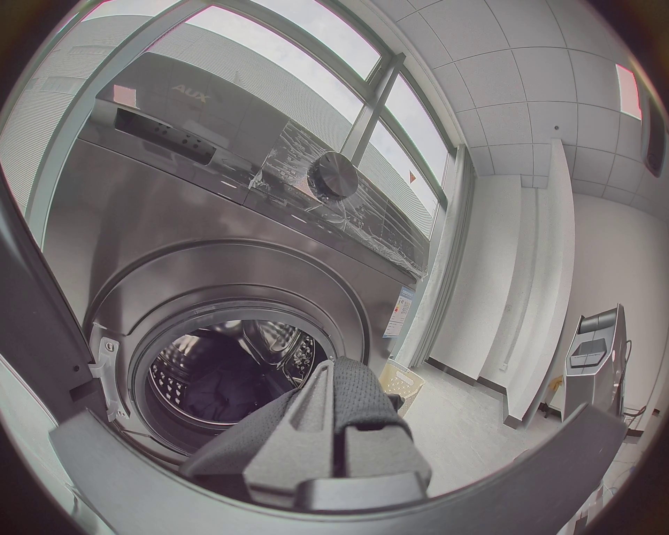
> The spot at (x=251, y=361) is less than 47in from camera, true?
yes
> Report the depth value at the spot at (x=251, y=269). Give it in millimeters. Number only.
187
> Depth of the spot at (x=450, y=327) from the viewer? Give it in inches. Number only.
77.4
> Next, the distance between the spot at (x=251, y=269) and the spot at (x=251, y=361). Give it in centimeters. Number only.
43.5
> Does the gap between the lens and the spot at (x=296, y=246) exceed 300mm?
no
